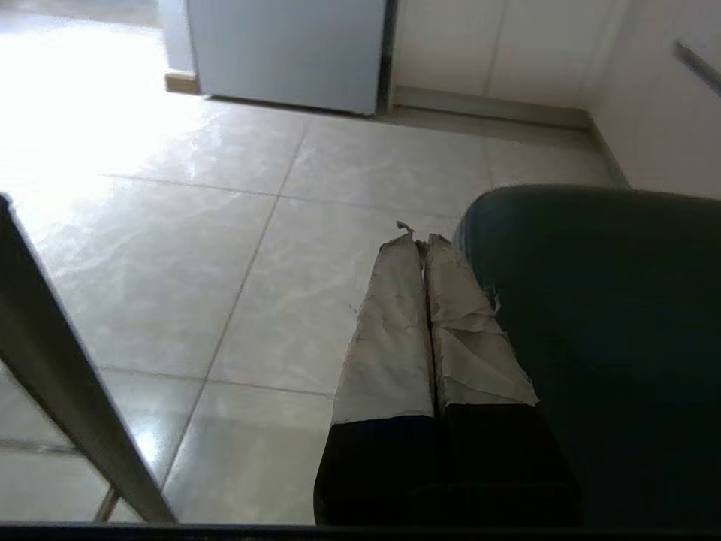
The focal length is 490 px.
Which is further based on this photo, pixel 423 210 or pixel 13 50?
pixel 13 50

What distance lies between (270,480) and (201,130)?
46.08 inches

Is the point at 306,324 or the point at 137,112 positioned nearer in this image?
the point at 306,324

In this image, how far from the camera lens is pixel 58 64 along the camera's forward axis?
1.837 metres

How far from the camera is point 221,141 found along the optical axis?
1522 millimetres

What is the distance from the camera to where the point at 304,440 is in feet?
2.685

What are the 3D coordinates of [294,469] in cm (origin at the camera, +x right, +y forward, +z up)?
(-10.6, 78.0, -32.0)

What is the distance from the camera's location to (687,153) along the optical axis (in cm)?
109.6

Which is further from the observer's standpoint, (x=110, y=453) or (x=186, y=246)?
(x=186, y=246)

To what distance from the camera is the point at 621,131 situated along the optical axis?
4.667ft

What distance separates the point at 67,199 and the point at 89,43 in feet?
3.650

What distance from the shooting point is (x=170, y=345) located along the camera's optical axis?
0.945 m

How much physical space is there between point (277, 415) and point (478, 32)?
1.347 m

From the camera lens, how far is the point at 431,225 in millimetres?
1295

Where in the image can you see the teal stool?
[659, 339]

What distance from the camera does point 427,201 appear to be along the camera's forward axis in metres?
1.369

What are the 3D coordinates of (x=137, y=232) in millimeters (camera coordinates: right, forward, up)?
(-533, 1181, 90)

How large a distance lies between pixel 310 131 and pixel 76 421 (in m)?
1.312
